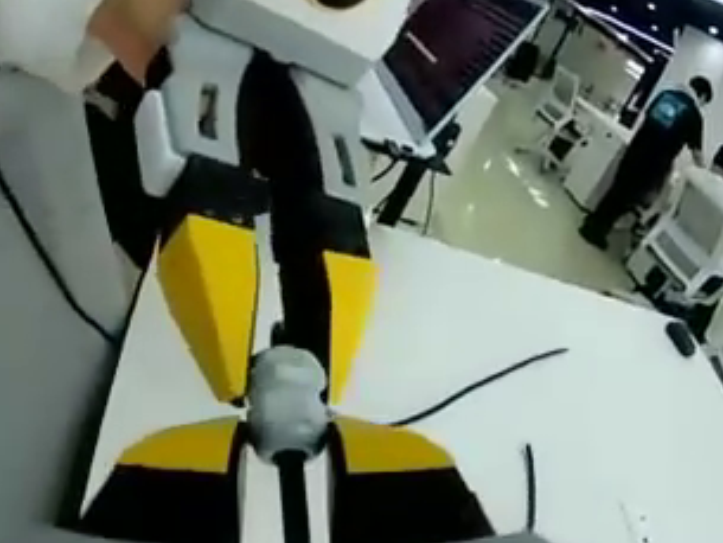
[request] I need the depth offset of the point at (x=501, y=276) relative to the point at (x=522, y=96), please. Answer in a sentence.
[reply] My estimate is -461.5 cm.
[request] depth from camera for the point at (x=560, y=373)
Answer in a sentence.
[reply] I'd say 66.4 cm.
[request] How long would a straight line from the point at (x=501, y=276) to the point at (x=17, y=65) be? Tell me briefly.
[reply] Around 72.9 cm.
